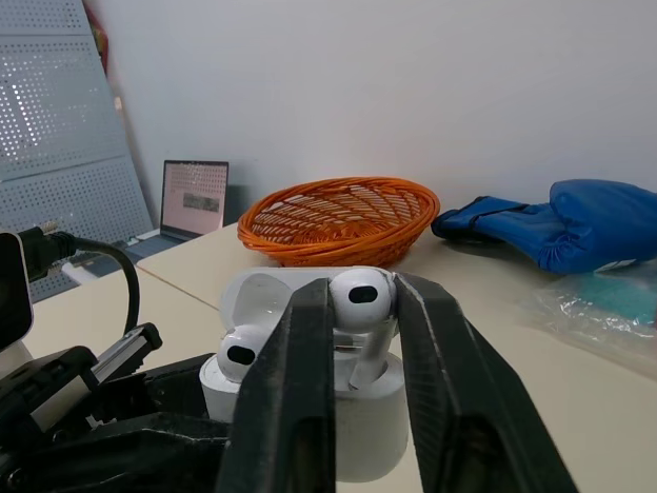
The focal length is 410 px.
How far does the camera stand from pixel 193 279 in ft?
1.930

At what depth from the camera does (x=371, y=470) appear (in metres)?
0.109

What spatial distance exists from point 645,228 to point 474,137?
0.910ft

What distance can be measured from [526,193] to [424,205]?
0.154 meters

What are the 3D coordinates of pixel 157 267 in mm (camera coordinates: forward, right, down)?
(645, -271, 32)

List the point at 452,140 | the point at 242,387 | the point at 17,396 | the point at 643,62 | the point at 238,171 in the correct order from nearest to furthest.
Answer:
the point at 242,387, the point at 17,396, the point at 643,62, the point at 452,140, the point at 238,171

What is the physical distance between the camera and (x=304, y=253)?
494mm

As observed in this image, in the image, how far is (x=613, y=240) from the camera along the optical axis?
41.6 cm

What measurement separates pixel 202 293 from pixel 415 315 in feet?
1.661

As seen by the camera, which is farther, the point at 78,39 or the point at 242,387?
the point at 78,39

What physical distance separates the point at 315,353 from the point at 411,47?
27.16 inches

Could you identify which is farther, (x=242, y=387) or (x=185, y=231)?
(x=185, y=231)

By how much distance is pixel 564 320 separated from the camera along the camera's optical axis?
0.418 m

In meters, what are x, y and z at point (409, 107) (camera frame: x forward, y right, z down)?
(0.682, 0.134, -0.232)

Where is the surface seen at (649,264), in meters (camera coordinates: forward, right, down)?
(0.445, 0.355, 0.020)

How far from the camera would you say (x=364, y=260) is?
51.6 cm

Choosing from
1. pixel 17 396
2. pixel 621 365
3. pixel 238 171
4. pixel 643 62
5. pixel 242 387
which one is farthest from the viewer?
pixel 238 171

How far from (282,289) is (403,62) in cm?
64.7

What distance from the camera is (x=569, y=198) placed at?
44.0 cm

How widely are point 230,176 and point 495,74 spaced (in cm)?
67.8

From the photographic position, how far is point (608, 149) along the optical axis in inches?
20.60

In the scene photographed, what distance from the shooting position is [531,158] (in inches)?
23.04

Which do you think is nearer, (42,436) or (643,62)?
(42,436)
